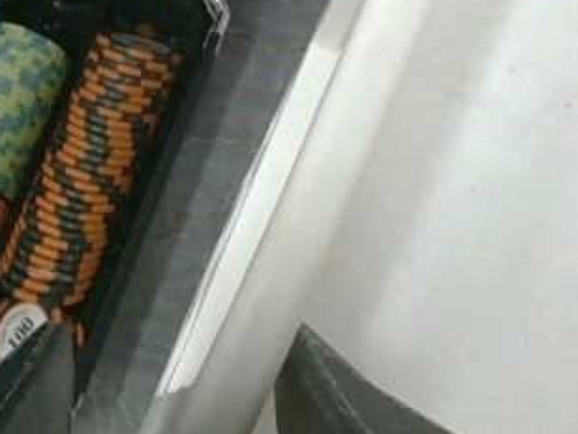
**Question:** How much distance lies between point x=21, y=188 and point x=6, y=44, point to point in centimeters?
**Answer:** 6.0 centimetres

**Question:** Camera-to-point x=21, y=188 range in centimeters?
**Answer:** 33.1 centimetres

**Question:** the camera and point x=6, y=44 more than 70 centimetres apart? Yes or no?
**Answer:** no

